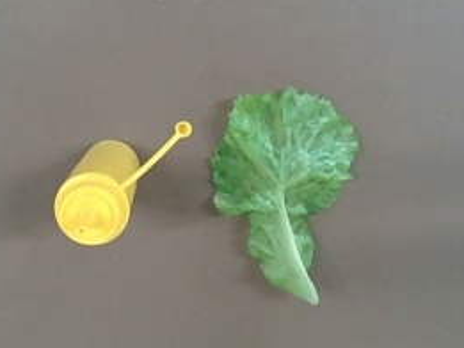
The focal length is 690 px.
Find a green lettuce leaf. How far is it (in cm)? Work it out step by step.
Pixel: (287, 150)
Edge pixels: (256, 258), (302, 92)
Span in pixels = sqrt((302 - 256)^2 + (258 - 92)^2) = 172 px
Real span ≈ 14.0 cm
Depth = focal length * real span / span in pixels = 690 * 14.0 / 172 = 56.2 cm
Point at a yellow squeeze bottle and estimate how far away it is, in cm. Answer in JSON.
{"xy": [98, 194], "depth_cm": 42.2}
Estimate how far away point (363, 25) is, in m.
0.55
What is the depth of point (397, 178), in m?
0.57
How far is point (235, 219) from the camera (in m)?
0.58
